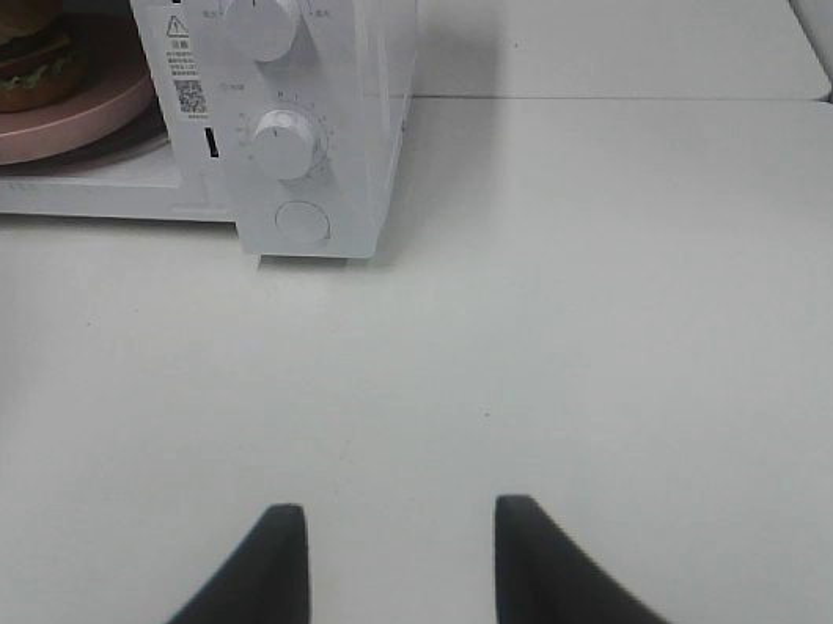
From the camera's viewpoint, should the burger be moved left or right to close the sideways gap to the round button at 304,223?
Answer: Right.
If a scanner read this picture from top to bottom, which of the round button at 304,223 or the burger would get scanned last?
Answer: The round button.
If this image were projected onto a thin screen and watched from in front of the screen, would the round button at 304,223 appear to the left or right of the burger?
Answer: Right.
